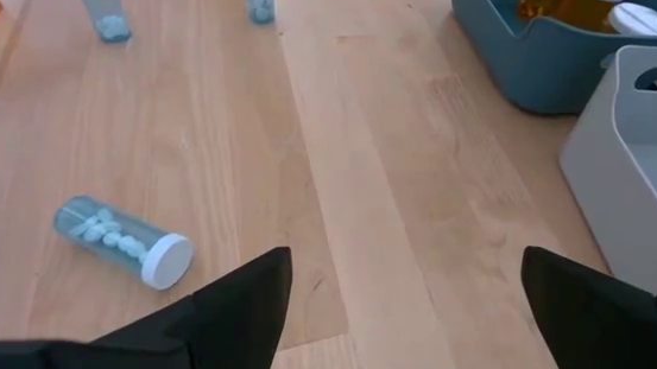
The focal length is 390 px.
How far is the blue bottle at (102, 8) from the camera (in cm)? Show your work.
Actual size ≈ 2.3 cm
Endpoints: (89, 14), (120, 1)
Size in pixels = √((120 − 89)² + (14 − 1)²) = 34 px
Distance = focal length × actual size ÷ size in pixels = 390 × 2.3 ÷ 34 = 26.4 cm
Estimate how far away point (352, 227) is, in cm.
22.5
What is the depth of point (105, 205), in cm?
19.2
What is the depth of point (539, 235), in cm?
24.0
